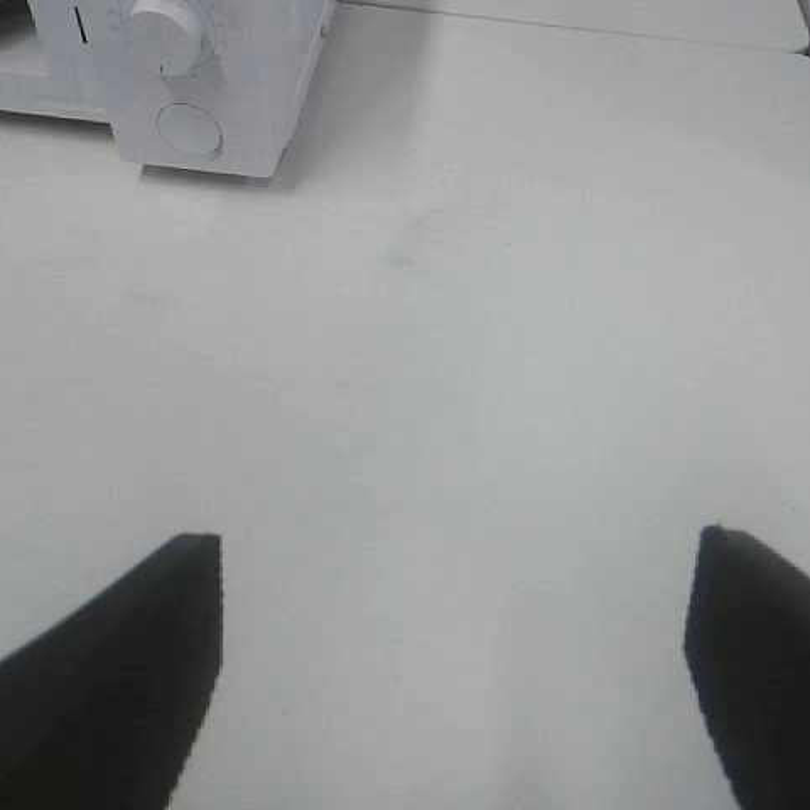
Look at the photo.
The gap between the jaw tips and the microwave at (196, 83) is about 414 millimetres.
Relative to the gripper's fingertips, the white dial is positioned 137 millimetres to the left, 81 millimetres up and 354 millimetres forward.
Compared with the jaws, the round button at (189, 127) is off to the left.
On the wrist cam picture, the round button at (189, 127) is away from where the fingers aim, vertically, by 30 millimetres up.
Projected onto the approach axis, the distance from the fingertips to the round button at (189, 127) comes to 403 millimetres.
